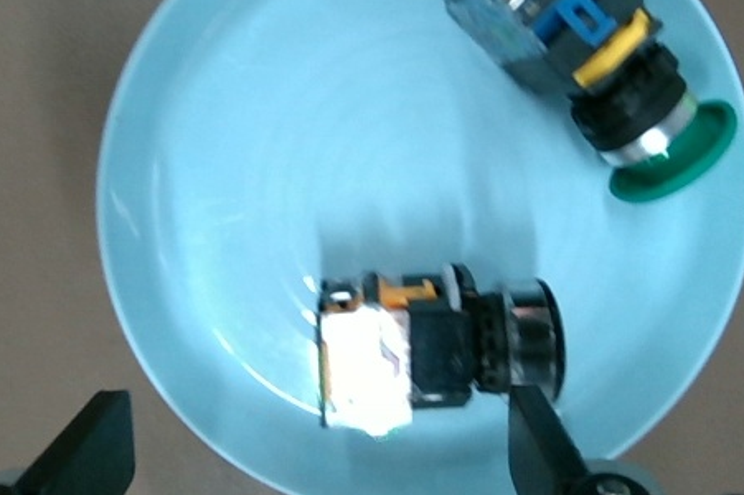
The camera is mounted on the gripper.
If you tore the picture into two strips with a vertical tear separating the orange switch at x=436, y=348 from the green cap at x=675, y=154, which strip would the green cap at x=675, y=154 be on, the left or right strip?

right

Would the horizontal pixel coordinate of the centre be larger than that of the green cap at x=675, y=154?

no

